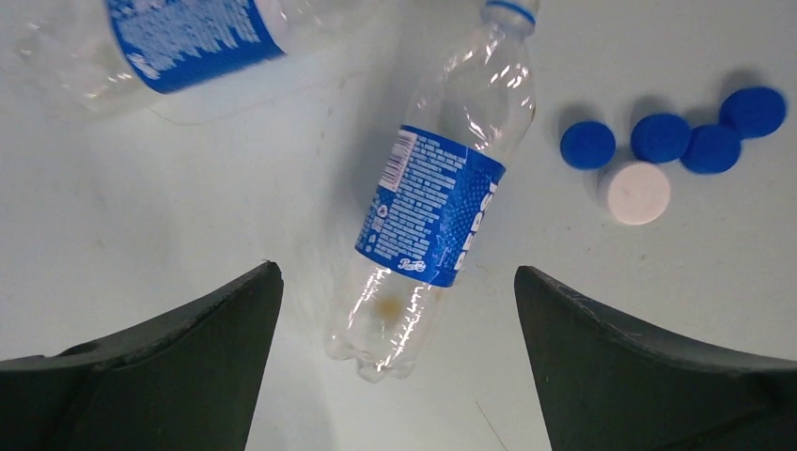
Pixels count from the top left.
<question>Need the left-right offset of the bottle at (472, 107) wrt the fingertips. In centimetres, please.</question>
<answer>Right: 4.4 centimetres.</answer>
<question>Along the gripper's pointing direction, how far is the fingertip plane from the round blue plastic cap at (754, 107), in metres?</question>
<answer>0.122 metres.</answer>
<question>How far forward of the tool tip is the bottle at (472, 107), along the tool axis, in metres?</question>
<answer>0.121 metres.</answer>
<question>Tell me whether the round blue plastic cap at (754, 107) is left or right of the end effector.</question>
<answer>Right.</answer>
